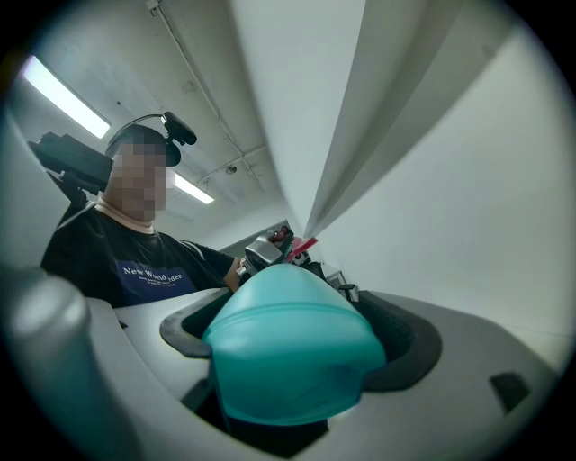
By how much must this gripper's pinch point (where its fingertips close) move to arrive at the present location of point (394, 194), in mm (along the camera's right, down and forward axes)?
(372, -167, 302)

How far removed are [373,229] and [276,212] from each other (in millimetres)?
3008

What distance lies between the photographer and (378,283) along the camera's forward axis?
0.786 meters

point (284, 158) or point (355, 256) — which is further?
point (284, 158)

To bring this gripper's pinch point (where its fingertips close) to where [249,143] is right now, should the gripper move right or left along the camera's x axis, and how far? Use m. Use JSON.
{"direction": "left", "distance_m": 0.677}

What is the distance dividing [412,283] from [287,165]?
4.055 feet

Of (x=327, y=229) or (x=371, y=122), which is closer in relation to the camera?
(x=371, y=122)

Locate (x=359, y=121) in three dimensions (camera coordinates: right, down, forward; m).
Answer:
(0.197, -0.308, 0.312)

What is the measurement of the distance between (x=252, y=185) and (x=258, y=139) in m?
1.621

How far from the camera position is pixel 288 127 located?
26.01 inches

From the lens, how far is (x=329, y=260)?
2162 millimetres

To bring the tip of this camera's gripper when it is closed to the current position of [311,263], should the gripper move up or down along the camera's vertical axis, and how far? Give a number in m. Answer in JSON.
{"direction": "down", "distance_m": 0.399}

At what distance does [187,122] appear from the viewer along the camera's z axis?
129.9cm

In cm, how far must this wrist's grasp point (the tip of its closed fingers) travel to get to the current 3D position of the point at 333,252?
170.7

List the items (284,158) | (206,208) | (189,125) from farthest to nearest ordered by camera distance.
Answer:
1. (206,208)
2. (189,125)
3. (284,158)

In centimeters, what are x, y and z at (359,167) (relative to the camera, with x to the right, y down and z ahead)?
(29.6, -25.8, 53.0)

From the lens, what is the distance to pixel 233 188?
318.2cm

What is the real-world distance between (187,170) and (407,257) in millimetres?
3068

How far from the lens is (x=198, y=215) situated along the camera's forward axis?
3.675 metres

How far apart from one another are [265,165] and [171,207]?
2.557m

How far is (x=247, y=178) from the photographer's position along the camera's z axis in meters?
3.102

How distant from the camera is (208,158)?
205.5cm

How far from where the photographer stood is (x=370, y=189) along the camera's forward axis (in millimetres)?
530

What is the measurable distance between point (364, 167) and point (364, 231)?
37.7 cm

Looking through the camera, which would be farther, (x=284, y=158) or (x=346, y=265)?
(x=346, y=265)

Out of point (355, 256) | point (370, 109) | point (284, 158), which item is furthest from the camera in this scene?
point (284, 158)

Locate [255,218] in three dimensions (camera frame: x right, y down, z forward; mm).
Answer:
(-967, -234, 3541)
